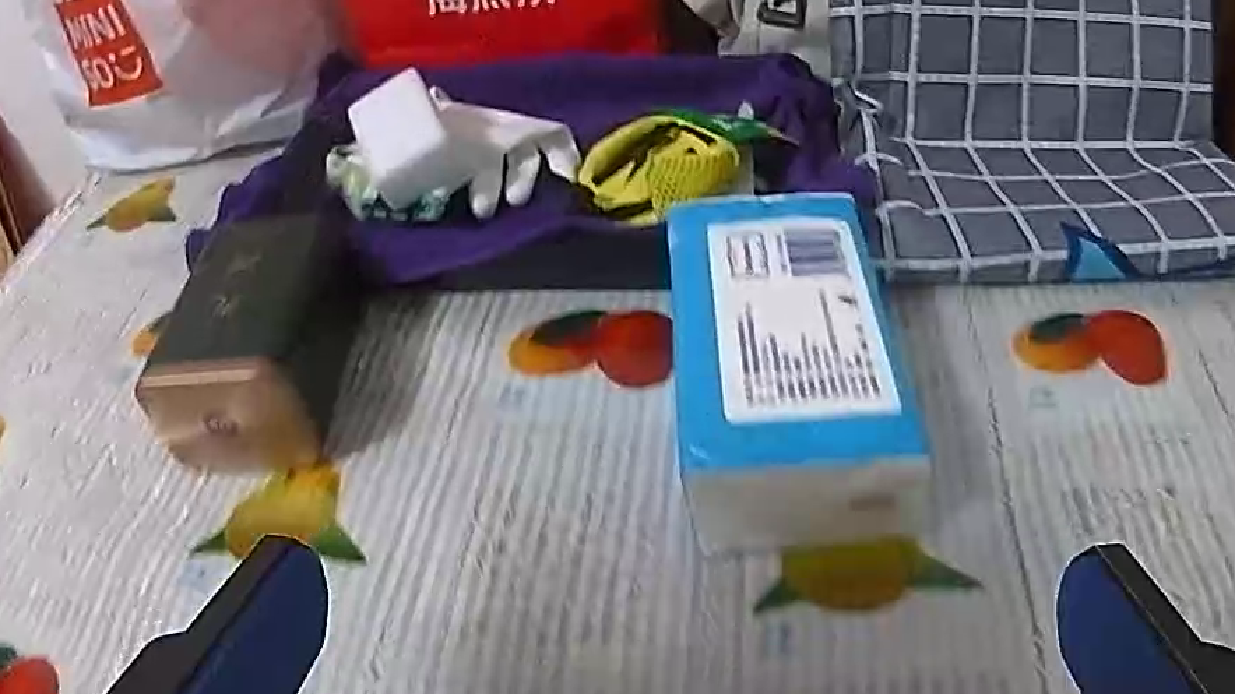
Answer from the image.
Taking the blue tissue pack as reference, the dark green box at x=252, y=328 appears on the left side in the photo.
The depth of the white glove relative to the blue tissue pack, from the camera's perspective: farther.
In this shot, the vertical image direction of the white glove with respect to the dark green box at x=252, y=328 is up.
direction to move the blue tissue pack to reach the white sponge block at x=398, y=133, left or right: left
